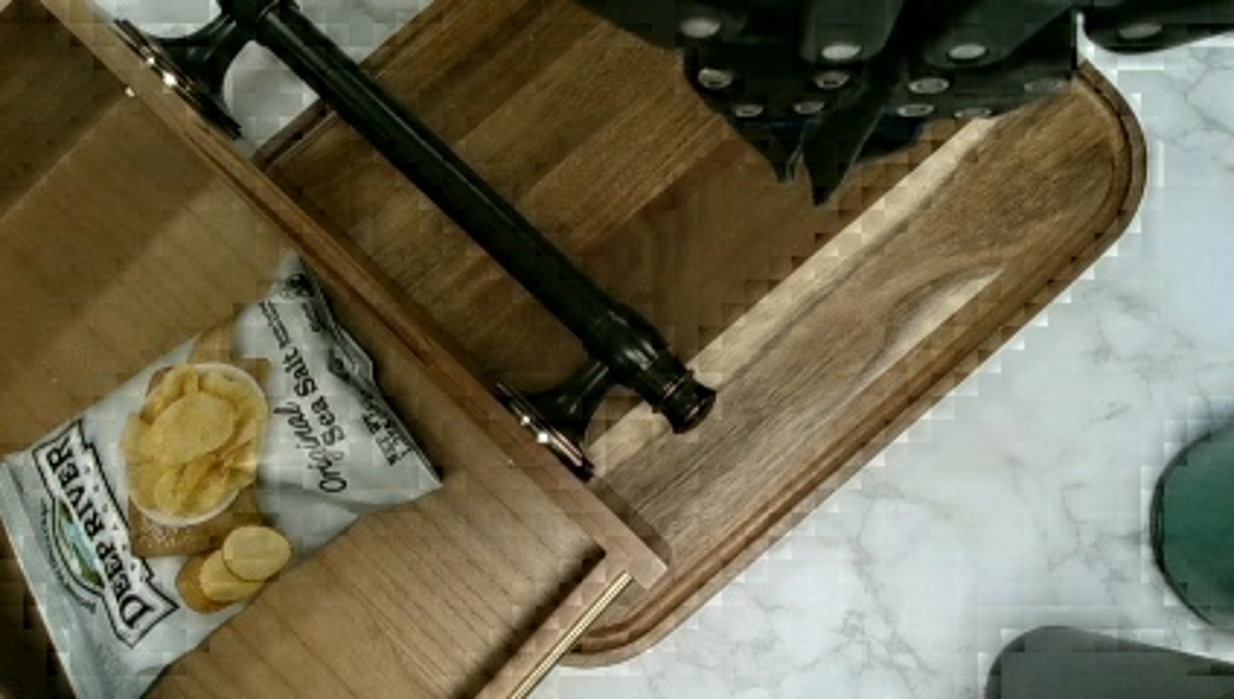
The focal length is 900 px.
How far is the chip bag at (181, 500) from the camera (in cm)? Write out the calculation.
Actual size ≈ 17.0 cm
Opposite edges: (38, 600), (370, 369)
Size in the image = sqrt((370 - 38)^2 + (600 - 369)^2) = 404 px
Distance from the camera = focal length * actual size / size in the image = 900 * 17.0 / 404 = 37.9 cm
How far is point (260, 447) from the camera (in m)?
0.370
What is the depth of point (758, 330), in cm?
43.4
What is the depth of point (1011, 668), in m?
0.417
